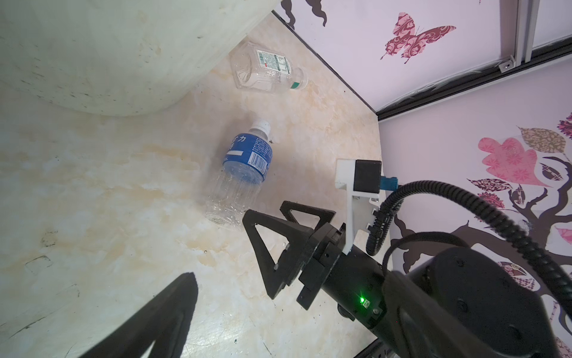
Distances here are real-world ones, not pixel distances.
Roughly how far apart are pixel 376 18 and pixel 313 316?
0.683 meters

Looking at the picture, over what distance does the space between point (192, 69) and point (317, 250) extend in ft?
0.609

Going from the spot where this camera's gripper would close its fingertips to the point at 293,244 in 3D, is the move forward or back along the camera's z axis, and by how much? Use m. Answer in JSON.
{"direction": "forward", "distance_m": 0.083}

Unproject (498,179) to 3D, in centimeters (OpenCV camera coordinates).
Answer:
(63.6, 2.7, 60.5)

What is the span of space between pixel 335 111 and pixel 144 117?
1.556ft

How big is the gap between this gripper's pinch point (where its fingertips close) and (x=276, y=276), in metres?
0.095

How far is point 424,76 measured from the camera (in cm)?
72.6

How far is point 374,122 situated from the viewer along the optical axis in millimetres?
807

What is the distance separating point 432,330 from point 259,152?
9.59 inches

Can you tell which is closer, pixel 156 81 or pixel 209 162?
pixel 156 81

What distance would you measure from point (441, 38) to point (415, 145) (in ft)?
1.119

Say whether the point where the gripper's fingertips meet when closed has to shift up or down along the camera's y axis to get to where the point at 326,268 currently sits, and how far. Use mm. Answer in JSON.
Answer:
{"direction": "down", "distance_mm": 31}

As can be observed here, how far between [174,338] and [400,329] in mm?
94

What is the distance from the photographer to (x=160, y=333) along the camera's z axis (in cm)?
7.9

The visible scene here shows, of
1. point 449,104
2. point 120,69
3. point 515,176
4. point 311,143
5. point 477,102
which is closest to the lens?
point 120,69

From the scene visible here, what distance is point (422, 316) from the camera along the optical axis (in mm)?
68

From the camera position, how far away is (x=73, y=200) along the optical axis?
7.49 inches

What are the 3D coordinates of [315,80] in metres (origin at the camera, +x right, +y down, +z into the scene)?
(0.070, -0.225, 0.538)

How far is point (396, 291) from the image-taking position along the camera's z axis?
86 millimetres

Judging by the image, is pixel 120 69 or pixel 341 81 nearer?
pixel 120 69

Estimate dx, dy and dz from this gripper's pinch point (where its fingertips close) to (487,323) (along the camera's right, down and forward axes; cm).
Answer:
(11.4, 3.1, 2.0)

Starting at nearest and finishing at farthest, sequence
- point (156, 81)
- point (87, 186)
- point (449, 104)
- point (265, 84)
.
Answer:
point (156, 81)
point (87, 186)
point (265, 84)
point (449, 104)

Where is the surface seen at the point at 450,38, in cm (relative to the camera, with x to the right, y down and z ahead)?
(46.9, -35.8, 58.0)

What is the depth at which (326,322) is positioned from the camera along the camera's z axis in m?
0.411

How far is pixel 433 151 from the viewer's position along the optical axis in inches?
29.01

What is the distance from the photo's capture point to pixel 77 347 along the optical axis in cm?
17.8

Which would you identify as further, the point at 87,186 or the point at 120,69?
the point at 87,186
